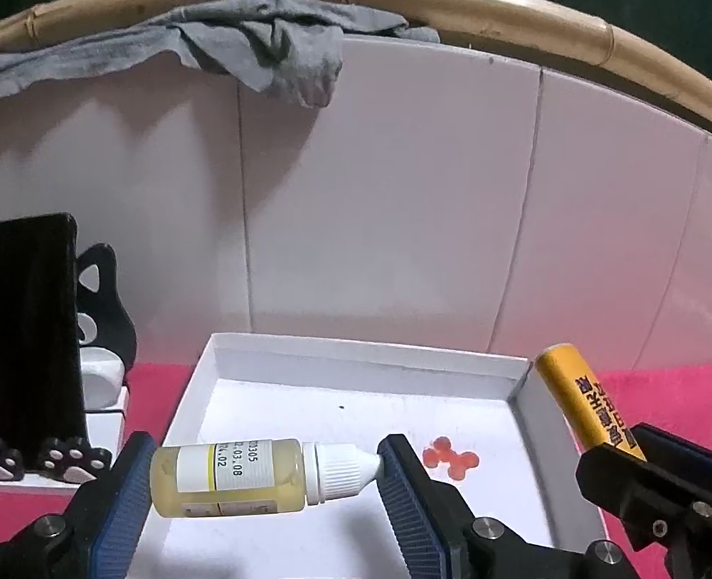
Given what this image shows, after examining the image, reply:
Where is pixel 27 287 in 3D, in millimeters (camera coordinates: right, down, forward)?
(-194, -6, 208)

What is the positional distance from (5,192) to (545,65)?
1.350 feet

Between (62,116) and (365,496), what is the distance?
311 mm

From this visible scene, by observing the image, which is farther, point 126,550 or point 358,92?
point 358,92

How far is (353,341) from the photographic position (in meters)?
0.313

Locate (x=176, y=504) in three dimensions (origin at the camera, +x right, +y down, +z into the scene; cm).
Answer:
(-4.2, 5.3, 9.1)

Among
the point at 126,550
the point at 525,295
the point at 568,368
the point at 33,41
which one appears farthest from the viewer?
the point at 525,295

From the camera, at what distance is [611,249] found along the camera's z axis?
1.064 ft

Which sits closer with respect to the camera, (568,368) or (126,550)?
(126,550)

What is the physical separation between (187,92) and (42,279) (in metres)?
0.144

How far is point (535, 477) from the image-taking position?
0.271 meters

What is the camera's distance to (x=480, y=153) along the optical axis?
27.7cm

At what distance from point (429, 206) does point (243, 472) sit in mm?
233

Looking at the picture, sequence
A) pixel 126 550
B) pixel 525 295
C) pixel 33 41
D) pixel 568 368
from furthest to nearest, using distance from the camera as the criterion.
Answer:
pixel 525 295
pixel 33 41
pixel 568 368
pixel 126 550

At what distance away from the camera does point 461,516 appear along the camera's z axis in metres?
0.080

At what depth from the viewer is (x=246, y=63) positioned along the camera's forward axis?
222mm

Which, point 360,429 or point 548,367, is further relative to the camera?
point 360,429

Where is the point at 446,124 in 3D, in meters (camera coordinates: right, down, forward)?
(0.061, -0.106, 0.266)

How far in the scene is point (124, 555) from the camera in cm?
6.9

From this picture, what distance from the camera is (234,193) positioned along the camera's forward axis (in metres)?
0.269

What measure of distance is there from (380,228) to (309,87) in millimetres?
108

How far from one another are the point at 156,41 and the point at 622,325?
0.434 meters

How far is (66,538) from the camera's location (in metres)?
0.056
